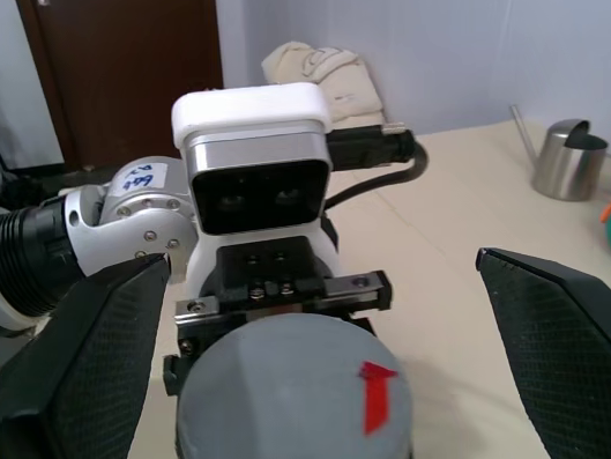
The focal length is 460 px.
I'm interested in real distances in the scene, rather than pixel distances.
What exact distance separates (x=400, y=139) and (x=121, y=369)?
12.6cm

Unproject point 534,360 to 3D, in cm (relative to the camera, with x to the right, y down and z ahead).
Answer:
(4.1, 2.3, 8.3)

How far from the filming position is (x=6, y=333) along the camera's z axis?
0.703ft

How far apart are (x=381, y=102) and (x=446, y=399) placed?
1157mm

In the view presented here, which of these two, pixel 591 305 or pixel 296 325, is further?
pixel 296 325

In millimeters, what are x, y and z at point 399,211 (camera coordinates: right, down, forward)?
(114, -23, 568)

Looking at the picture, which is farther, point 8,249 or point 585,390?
point 8,249

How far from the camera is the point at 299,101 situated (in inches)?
4.93

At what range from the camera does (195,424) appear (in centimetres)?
8.4

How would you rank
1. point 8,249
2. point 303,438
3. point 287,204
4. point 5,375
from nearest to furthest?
point 5,375
point 303,438
point 287,204
point 8,249

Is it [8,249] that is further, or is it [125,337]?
[8,249]

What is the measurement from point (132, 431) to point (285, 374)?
0.100ft

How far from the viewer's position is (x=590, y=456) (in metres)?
0.068

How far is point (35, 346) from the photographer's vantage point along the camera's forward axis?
0.064 m

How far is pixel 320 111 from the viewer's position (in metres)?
0.125

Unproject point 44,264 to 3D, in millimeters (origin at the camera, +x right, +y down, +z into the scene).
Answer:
(-117, 16, 201)

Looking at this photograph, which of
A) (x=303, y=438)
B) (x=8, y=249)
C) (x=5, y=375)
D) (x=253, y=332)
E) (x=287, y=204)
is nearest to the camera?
(x=5, y=375)

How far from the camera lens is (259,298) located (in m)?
0.142

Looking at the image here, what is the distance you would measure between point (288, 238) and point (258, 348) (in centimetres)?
6.6

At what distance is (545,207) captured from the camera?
58.8 cm

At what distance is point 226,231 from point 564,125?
1.941 feet

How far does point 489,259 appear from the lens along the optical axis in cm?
9.7

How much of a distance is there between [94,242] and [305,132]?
0.124 metres
